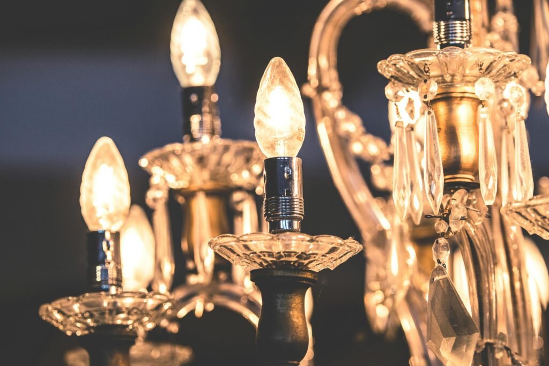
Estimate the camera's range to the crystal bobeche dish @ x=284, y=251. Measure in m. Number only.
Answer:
1.20
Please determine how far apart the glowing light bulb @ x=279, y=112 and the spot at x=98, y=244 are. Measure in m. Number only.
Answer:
0.23
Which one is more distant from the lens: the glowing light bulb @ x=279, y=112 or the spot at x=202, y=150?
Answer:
spot at x=202, y=150
